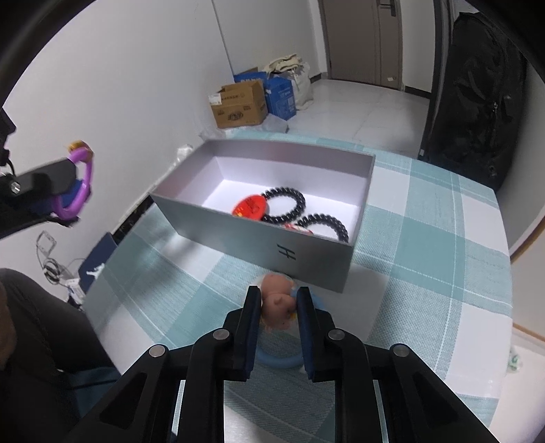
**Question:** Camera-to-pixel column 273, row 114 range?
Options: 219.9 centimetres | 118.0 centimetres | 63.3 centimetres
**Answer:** 118.0 centimetres

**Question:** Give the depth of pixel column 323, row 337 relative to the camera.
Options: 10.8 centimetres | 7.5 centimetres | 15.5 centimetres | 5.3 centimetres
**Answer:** 7.5 centimetres

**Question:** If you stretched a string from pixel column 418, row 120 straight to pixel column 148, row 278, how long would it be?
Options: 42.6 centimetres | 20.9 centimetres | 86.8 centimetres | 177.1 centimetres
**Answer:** 177.1 centimetres

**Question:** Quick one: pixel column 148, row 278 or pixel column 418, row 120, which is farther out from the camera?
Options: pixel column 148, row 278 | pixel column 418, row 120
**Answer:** pixel column 418, row 120

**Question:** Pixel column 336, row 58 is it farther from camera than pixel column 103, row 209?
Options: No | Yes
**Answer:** Yes

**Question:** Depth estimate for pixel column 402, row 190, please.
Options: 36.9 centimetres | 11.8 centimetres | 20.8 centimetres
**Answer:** 20.8 centimetres

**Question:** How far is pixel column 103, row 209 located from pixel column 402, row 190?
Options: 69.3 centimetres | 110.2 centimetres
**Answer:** 110.2 centimetres

